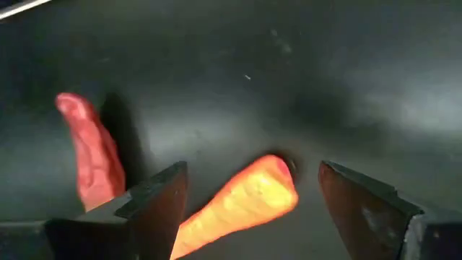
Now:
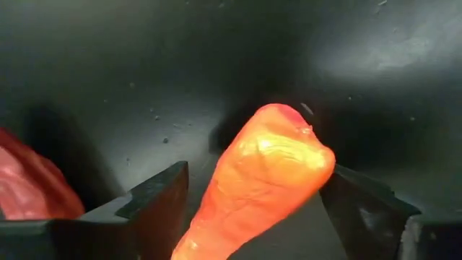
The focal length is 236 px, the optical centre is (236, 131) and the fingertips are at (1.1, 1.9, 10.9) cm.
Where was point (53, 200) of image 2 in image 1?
[111, 167]
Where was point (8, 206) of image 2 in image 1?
[83, 162]
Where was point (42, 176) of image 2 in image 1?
[108, 148]
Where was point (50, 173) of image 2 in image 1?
[112, 147]
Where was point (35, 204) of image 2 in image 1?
[101, 167]
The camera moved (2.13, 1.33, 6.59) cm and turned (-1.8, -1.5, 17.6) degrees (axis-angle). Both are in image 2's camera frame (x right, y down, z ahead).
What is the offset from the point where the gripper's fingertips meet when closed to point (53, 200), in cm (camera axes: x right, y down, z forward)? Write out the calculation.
Match in image 1: (111, 167)
Lens distortion: small
Without the rotation = (111, 167) rotated by (1.8, 1.5, -17.6) degrees = (135, 194)
Parallax in x = 135 − 53 = 82 px
Pixels from centre = 135 − 236 = -101 px
Depth = (focal length × move right − pixels from centre × move ahead) / parallax = (236 × 2.13 − (-101) × 6.59) / 82 = (502.68 − (-665.59)) / 82 = 1168.27 / 82 = 14.2 cm
Right of the camera ≈ -11.2 cm
Down from the camera ≈ 4.2 cm
From the fingertips = (right, down, depth) − fingertips = (-11.2, 4.2, 14.2) − (1.1, 1.9, 10.9) = (-12.3, 2.3, 3.3) cm
Is that point where the fingertips would close? no
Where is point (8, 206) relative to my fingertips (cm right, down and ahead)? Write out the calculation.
Match in image 1: (83, 162)
Lens distortion: small
Without the rotation = (83, 162) rotated by (1.8, 1.5, -17.6) degrees = (107, 197)
Parallax in x = 107 − 8 = 99 px
Pixels from centre = 107 − 236 = -129 px
Depth = (focal length × move right − pixels from centre × move ahead) / parallax = (236 × 2.13 − (-129) × 6.59) / 99 = (502.68 − (-850.11)) / 99 = 1352.79 / 99 = 13.7 cm
Right of the camera ≈ -13.4 cm
Down from the camera ≈ 4.4 cm
From the fingertips = (right, down, depth) − fingertips = (-13.4, 4.4, 13.7) − (1.1, 1.9, 10.9) = (-14.5, 2.5, 2.8) cm
Is that point where the fingertips would close? no
